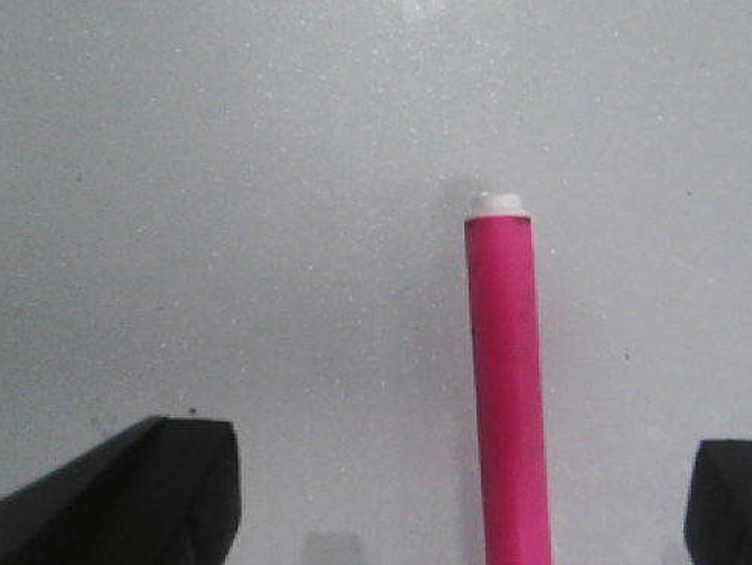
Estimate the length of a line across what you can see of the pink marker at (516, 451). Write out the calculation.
Real span ~ 1.4 cm
Edges: (480, 454), (543, 450)
Span in pixels = sqrt((543 - 480)**2 + (454 - 450)**2) = 63 px
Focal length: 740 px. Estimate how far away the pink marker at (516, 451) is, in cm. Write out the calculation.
Distance from the camera = focal length * real span / span in pixels = 740 * 1.4 / 63 = 16.4 cm
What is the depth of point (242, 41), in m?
0.18
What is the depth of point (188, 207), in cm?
18.2
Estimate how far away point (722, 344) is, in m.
0.18
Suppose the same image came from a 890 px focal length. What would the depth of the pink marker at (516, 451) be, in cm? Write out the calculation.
Distance from the camera = focal length * real span / span in pixels = 890 * 1.4 / 63 = 19.8 cm
